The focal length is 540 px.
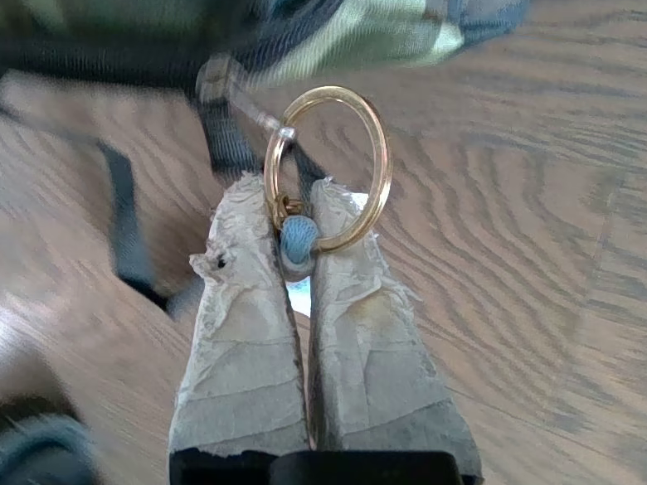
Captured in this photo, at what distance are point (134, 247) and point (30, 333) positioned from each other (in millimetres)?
235

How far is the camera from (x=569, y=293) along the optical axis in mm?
263

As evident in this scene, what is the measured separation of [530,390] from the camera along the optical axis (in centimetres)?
28.3

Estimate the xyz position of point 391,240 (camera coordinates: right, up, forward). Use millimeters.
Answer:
(36, 1, 303)

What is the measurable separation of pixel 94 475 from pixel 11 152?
13.39 inches

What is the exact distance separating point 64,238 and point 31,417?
17.8 cm

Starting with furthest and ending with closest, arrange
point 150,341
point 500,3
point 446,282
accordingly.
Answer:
1. point 150,341
2. point 446,282
3. point 500,3

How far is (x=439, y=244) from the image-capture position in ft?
0.948

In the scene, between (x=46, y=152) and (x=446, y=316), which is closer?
(x=446, y=316)

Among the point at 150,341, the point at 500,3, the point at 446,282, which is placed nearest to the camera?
the point at 500,3

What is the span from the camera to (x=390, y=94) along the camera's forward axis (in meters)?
0.283

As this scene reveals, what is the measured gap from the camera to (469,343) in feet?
0.963

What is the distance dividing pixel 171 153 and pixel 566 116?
24.8 cm

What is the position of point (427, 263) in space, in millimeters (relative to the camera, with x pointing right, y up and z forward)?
(54, -11, 295)

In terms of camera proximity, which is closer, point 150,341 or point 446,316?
point 446,316

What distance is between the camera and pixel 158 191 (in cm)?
38.9

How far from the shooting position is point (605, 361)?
262 millimetres

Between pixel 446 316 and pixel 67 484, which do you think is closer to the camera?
pixel 446 316

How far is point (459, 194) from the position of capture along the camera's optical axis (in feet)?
0.911

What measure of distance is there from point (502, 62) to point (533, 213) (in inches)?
2.77

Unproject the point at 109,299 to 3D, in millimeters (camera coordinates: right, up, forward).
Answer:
(-191, -51, 456)

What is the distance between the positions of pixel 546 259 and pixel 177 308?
0.863ft

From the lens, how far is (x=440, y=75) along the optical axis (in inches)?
10.57
